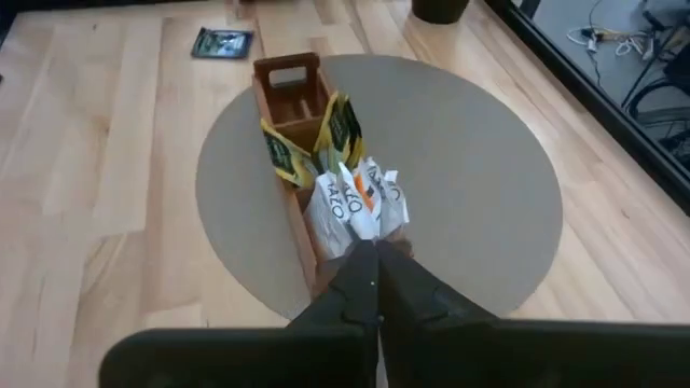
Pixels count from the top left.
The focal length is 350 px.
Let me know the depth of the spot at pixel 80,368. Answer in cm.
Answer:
Somewhere near 25.1 cm.
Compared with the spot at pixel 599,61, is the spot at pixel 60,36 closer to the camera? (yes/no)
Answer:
yes
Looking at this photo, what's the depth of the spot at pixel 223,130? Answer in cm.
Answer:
Its depth is about 39.2 cm.
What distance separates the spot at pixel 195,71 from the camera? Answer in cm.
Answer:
Somewhere near 44.9 cm.
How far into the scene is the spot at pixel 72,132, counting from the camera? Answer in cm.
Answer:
Its depth is about 37.8 cm.
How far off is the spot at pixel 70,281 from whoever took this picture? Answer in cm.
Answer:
That's 28.6 cm.
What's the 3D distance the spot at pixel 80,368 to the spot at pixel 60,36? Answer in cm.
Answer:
The distance is about 45.5 cm.
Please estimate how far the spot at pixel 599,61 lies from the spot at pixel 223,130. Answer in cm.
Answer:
I get 236.6 cm.
